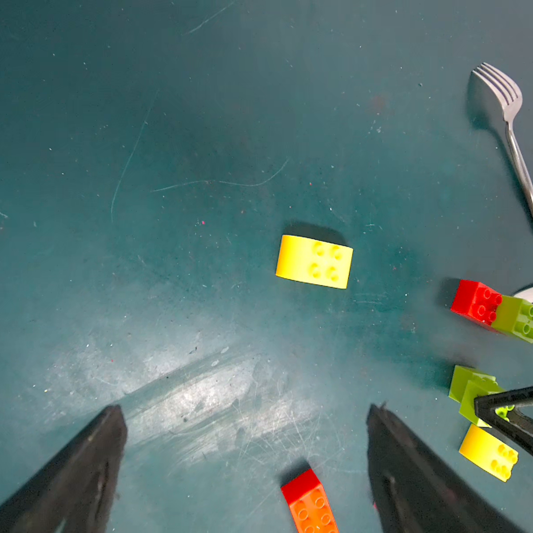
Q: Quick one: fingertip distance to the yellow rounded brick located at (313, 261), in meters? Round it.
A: 0.15m
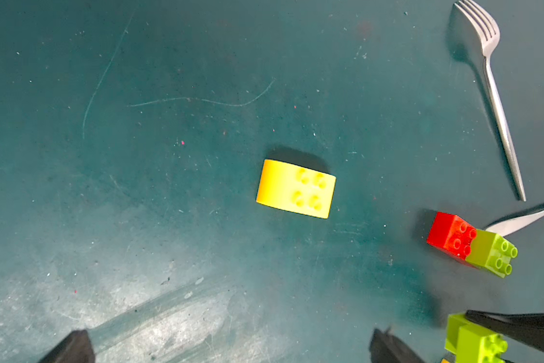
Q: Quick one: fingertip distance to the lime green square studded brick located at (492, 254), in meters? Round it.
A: 0.31m
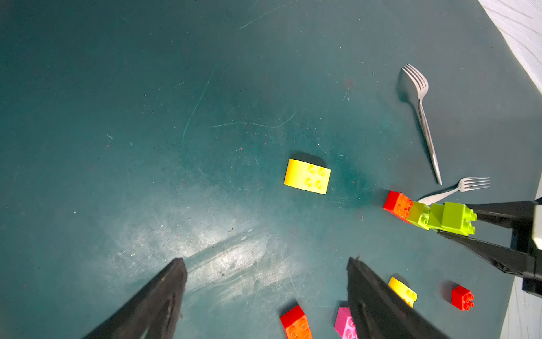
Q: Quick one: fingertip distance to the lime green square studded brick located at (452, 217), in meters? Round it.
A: 0.28m
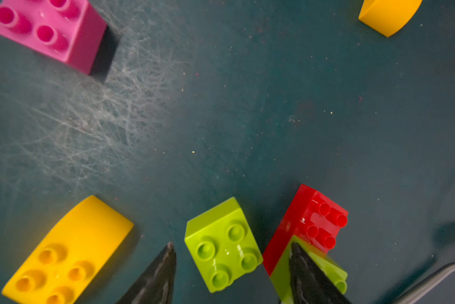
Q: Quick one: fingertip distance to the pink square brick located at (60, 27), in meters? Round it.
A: 0.14m
